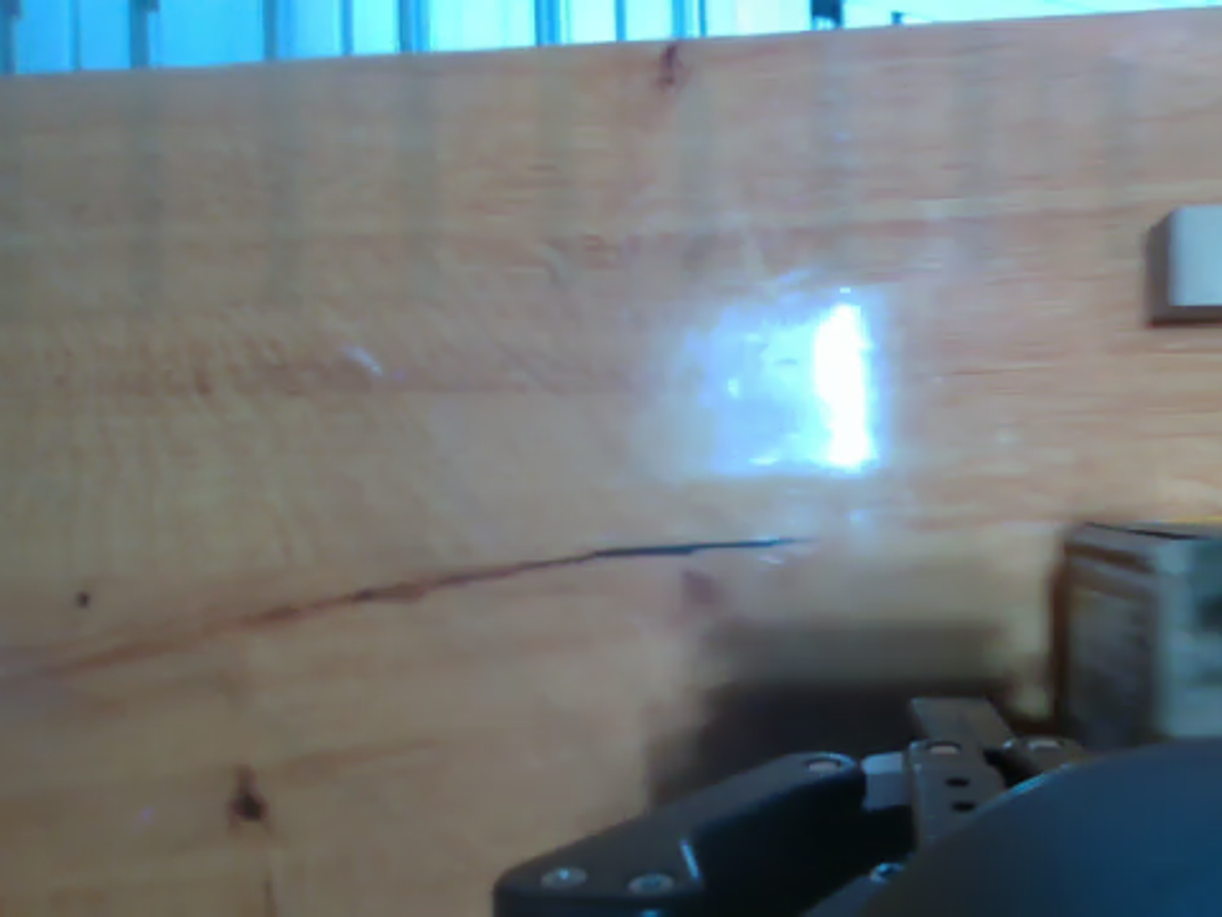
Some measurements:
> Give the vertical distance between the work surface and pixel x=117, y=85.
roughly 0.0 cm
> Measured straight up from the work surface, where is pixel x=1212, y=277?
roughly 3.0 cm
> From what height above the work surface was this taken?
roughly 37.5 cm
